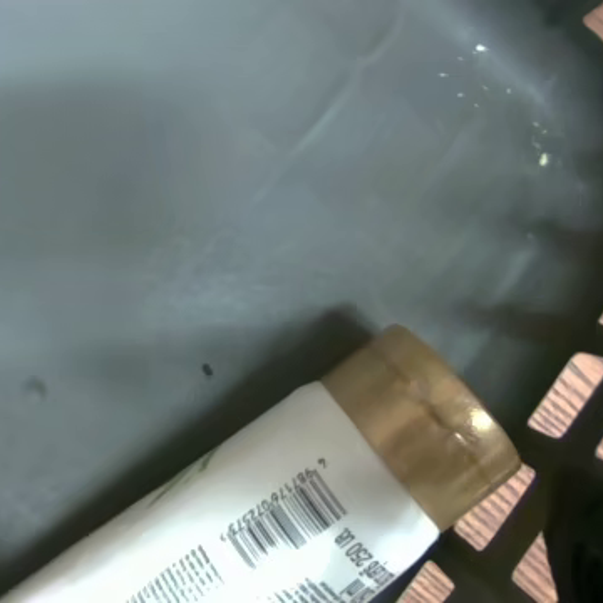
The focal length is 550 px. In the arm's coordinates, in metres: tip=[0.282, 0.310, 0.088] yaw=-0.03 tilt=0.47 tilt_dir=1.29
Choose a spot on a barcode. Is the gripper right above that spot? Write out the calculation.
Barcode: pixel (304, 510)
Going straight down, the gripper lands at: (229, 447)
Error right in the image ~ 0.016 m
Error up in the image ~ -0.012 m
Image right, in the arm's axes = (cos(yaw), sin(yaw)) = (cos(-0.03), sin(-0.03)) = (1.000, -0.030)
Image up, in the arm's axes = (-sin(yaw), cos(yaw)) = (0.030, 1.000)
Move = error right * image right + error up * image up = 0.016 * (1.000, -0.030) + (-0.012) * (0.030, 1.000) = (0.016, -0.012) m
New position = tip + move = (0.282, 0.310) + (0.016, -0.012) = (0.298, 0.298) m
Length of the move = sqrt(0.016**2 + (-0.012)**2) = 0.02000 m
Lined up (within 0.02 m)? 0.02000 >= 0.02, so no
